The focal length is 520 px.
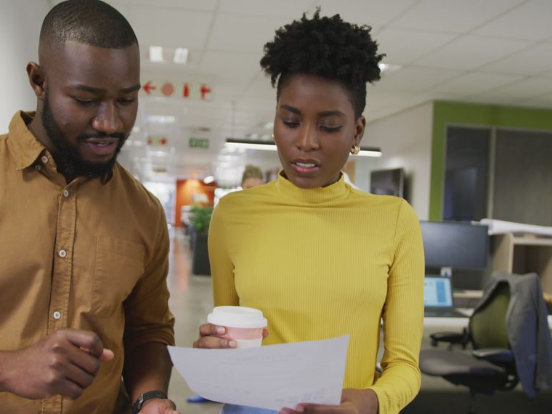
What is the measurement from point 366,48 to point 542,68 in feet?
17.6

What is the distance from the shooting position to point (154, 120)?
403 inches

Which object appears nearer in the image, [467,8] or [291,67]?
[291,67]

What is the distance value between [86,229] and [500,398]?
4.27 m

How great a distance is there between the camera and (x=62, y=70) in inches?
38.9

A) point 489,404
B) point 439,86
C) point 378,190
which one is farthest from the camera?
point 378,190

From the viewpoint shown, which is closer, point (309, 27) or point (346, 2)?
point (309, 27)

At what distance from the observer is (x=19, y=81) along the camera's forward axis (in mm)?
3738

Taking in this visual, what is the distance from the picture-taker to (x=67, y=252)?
1032mm

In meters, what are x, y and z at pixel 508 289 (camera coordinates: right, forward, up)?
(1.53, 3.56, -0.54)

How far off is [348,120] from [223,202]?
13.4 inches

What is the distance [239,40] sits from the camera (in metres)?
4.98

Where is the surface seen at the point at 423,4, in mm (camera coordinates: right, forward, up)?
(1103, 4023, 1523)

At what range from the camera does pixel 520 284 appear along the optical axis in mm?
3302

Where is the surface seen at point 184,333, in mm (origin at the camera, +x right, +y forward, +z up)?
(-957, 5409, -1318)

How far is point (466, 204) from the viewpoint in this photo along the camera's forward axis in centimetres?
764

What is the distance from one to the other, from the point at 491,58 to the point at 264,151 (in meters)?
9.89

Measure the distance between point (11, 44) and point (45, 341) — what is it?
10.5 ft

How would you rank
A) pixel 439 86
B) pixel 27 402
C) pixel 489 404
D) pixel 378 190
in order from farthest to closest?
pixel 378 190
pixel 439 86
pixel 489 404
pixel 27 402

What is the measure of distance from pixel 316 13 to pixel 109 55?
48cm

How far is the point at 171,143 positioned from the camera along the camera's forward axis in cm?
1368

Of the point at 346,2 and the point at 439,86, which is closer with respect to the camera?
the point at 346,2

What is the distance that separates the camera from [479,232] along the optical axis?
14.1 feet
